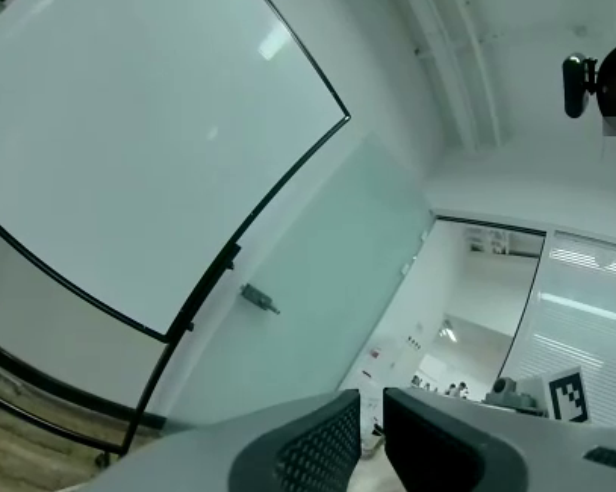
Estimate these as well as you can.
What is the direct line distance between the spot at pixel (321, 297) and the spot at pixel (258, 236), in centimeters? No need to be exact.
55
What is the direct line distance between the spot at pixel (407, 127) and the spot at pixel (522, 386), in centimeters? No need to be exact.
213
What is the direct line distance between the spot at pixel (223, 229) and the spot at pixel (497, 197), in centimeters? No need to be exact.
189
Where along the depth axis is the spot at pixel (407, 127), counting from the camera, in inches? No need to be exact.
71
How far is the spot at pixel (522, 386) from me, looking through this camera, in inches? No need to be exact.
6
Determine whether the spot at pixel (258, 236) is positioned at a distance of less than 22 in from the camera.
no
